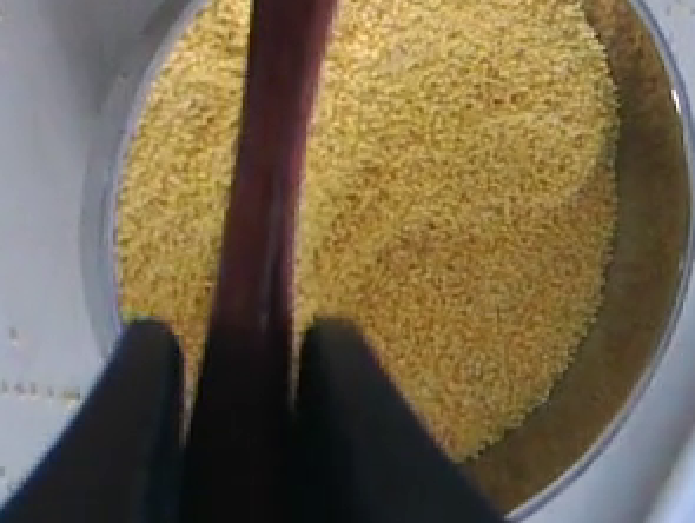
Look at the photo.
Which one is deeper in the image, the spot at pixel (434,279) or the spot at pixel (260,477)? The spot at pixel (434,279).
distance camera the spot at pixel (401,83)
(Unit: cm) 26 centimetres.
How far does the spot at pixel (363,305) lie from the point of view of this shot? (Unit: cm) 27 centimetres.
